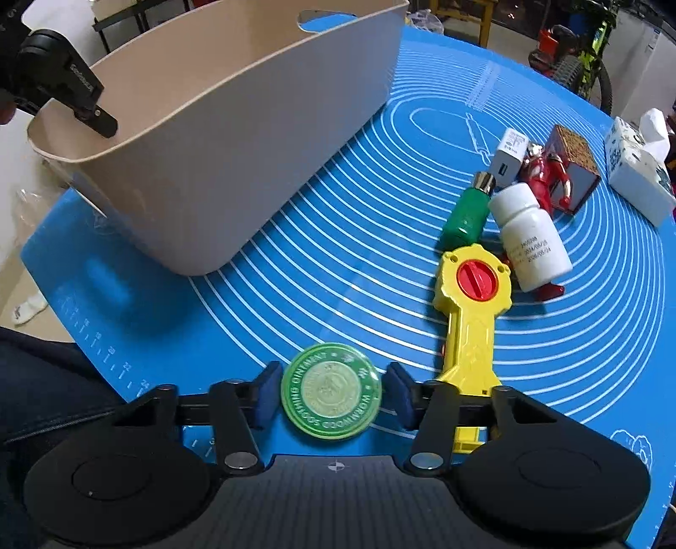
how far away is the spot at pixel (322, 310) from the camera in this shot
182 millimeters

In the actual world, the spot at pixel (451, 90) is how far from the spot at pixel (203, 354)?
377 millimeters

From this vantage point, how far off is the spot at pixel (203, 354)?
171 millimeters

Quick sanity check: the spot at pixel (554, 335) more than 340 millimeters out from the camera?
No

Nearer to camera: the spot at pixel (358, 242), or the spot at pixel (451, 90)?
The spot at pixel (358, 242)

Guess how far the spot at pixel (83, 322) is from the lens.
178 millimeters

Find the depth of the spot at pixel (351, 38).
141 millimeters

